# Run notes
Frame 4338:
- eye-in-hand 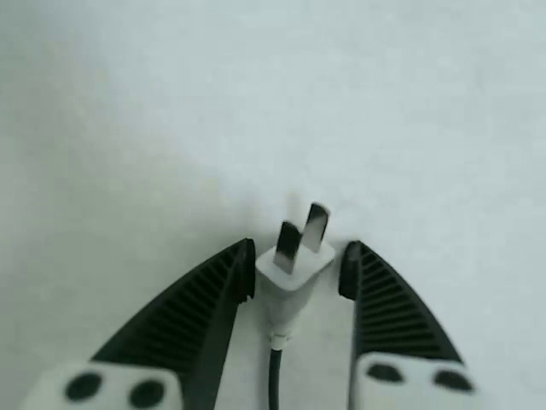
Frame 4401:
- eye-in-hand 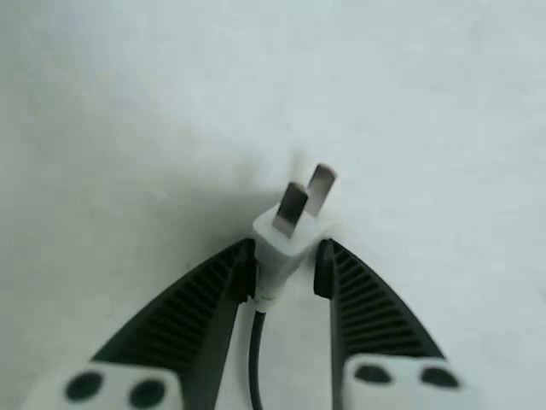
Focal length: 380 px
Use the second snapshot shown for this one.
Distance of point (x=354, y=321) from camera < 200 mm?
yes
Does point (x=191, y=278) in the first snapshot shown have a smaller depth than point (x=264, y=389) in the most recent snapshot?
yes
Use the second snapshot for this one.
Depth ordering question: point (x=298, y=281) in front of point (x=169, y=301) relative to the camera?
no
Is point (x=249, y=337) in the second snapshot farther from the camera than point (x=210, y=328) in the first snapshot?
yes
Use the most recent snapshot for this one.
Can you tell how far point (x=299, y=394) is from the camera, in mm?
173
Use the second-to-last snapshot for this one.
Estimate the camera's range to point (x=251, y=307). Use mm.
141
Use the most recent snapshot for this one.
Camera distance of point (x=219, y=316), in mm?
99
